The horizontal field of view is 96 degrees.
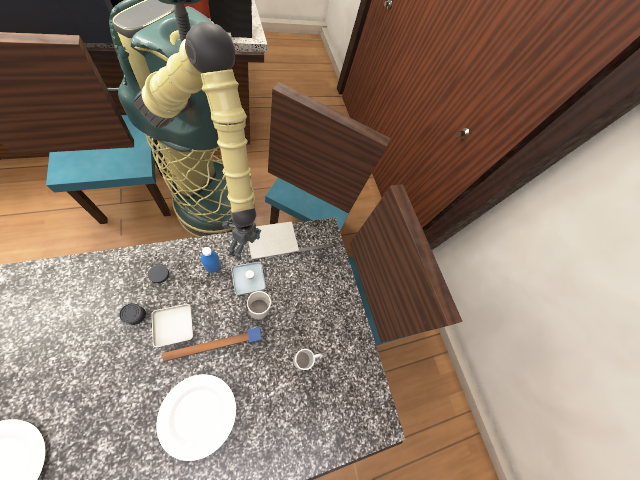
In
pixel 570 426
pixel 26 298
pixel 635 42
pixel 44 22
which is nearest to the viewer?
pixel 635 42

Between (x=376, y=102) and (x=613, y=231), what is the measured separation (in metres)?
1.824

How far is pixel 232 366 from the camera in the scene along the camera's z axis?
1.105 meters

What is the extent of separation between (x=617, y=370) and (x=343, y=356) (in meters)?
1.130

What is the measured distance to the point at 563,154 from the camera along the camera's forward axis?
1.218 metres

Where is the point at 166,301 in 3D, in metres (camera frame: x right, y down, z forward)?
(-0.618, 0.248, 1.155)

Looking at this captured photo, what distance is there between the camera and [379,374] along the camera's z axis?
1199 mm

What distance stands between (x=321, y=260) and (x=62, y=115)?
1.243 metres

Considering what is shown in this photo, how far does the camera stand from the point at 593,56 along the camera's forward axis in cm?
101.3

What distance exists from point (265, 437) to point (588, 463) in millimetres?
1530

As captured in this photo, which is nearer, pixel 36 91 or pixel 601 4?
pixel 601 4

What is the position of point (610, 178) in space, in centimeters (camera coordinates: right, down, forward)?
(112.2, -23.8, 110.8)

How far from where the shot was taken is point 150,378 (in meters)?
1.038

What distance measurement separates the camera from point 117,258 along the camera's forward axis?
118.7cm

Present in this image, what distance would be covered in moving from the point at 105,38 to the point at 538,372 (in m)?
2.731

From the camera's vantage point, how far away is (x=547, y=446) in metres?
1.532

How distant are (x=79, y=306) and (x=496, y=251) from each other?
2012mm

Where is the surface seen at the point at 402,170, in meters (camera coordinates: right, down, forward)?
(0.633, -0.533, 2.199)

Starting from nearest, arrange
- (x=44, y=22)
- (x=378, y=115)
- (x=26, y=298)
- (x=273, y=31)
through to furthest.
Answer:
(x=26, y=298)
(x=44, y=22)
(x=378, y=115)
(x=273, y=31)

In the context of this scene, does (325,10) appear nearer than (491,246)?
No

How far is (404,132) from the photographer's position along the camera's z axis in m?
2.102

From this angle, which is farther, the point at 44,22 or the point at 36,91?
the point at 44,22

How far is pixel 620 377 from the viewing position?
46.32 inches
